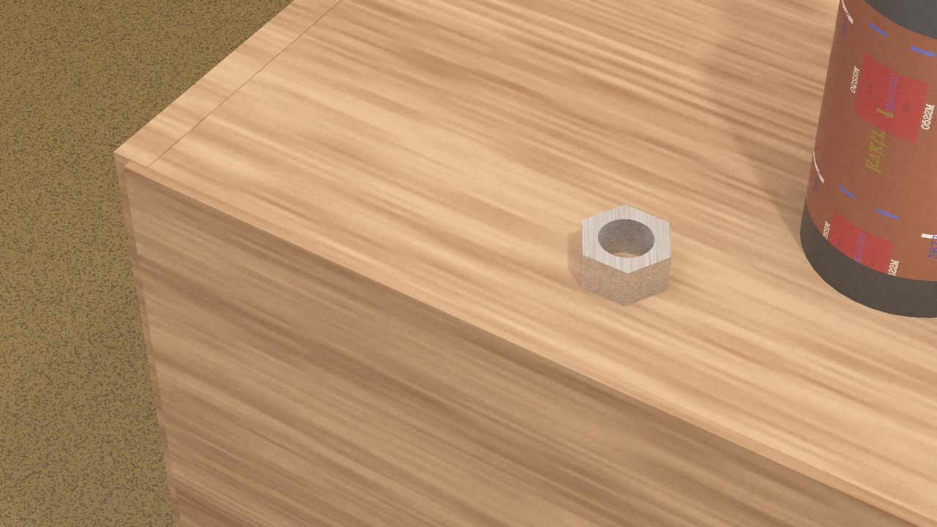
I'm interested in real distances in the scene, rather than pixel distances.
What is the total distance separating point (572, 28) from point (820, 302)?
149 millimetres

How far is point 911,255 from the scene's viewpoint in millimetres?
522

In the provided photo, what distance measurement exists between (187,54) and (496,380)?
98.4 cm

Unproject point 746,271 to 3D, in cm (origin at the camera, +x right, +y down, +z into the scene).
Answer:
(8.3, 0.2, 55.2)

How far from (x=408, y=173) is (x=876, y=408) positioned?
164 millimetres

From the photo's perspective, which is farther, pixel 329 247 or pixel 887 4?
pixel 329 247

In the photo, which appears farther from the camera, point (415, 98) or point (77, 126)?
point (77, 126)

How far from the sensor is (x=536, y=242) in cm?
56.0

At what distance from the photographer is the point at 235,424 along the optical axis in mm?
642

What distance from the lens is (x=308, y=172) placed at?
583mm

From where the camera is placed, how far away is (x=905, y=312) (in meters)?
0.54

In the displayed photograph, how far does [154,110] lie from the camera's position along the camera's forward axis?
142.8 centimetres

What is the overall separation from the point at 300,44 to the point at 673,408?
201 millimetres

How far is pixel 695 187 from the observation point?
57.9cm

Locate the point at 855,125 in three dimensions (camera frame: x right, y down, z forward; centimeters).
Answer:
(10.6, -3.8, 50.7)

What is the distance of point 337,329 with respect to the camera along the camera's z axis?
574mm

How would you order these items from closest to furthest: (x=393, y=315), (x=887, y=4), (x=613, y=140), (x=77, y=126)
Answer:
1. (x=887, y=4)
2. (x=393, y=315)
3. (x=613, y=140)
4. (x=77, y=126)
